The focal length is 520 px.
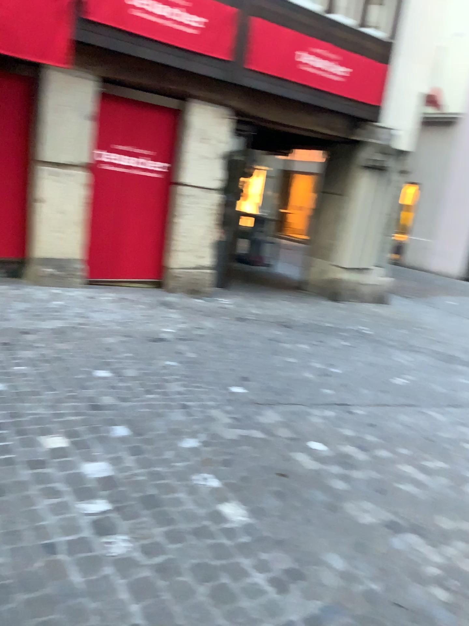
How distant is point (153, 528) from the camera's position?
6.65 feet

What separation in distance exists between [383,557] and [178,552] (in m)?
0.86

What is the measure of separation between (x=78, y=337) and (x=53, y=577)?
8.47 ft

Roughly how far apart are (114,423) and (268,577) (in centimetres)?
128

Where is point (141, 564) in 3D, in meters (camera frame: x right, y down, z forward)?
(-0.32, 0.90, 1.81)

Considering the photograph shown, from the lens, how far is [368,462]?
3021 mm

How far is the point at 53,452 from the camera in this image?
243 centimetres

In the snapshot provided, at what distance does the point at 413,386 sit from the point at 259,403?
186 centimetres

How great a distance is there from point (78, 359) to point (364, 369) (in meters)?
2.69

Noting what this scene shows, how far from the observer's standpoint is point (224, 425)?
10.3 ft

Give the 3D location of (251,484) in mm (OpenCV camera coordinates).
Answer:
(87, 863, 2514)

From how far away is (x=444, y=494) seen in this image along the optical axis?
2846 mm

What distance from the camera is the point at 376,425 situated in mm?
3635

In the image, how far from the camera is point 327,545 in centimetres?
215

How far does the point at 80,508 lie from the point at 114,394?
48.0 inches

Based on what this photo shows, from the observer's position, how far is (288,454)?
2.91 m

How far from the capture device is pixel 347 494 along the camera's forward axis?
2600 millimetres

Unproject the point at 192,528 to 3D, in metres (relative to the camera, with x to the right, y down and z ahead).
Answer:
(-0.16, 0.89, 2.08)
